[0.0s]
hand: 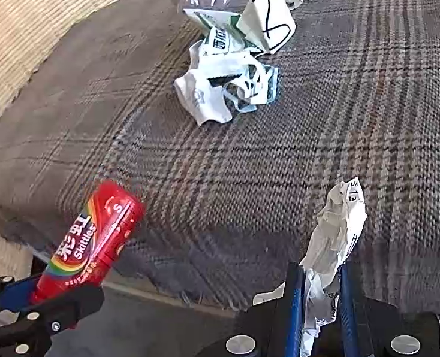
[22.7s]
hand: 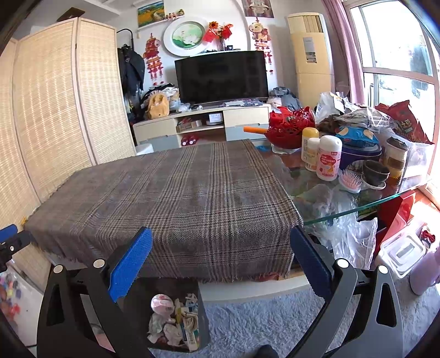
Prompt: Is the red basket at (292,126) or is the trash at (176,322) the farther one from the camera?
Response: red basket

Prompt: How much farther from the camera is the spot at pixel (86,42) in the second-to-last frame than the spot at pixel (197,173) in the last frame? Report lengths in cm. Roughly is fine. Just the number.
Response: 16

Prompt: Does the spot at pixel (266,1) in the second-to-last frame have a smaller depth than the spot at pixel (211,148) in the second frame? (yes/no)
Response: yes

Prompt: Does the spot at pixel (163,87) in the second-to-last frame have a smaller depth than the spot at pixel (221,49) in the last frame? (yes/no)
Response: yes

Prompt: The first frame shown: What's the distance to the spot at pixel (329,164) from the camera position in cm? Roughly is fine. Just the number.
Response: 21

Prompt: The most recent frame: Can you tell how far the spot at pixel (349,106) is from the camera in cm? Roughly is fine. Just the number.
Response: 45

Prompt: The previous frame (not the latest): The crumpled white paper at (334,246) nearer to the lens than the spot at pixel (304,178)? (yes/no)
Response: yes

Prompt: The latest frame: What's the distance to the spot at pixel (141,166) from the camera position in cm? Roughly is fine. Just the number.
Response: 61

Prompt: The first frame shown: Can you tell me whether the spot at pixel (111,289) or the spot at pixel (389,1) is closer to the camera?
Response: spot at pixel (389,1)

